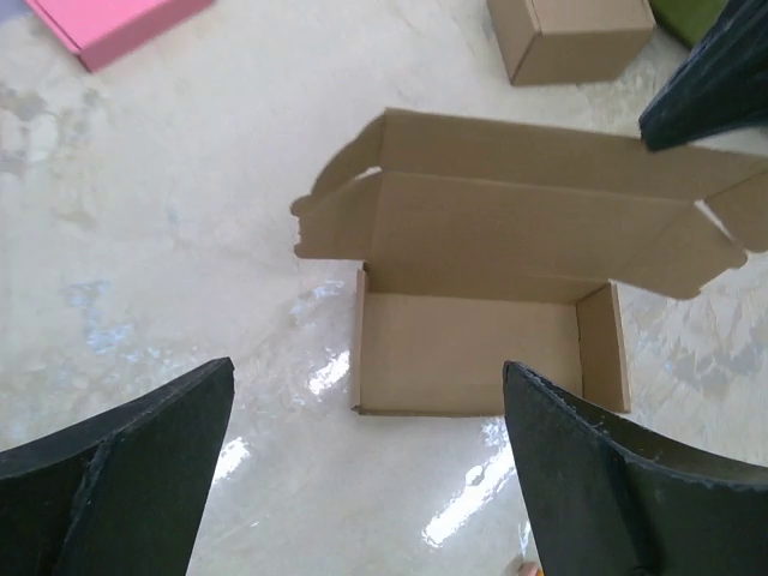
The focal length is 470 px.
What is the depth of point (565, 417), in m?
0.10
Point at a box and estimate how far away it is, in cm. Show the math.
Position in the image: (492, 231)
Opposite edges: (364, 262), (744, 262)
Span in the image = 744 - 364 = 380 px
Physical span ≈ 22.4 cm
Depth = focal length × physical span / span in the image = 470 × 22.4 / 380 = 27.7 cm
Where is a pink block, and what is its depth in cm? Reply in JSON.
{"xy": [100, 30], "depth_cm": 37.0}
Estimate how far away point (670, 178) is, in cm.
21.9
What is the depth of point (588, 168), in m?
0.22
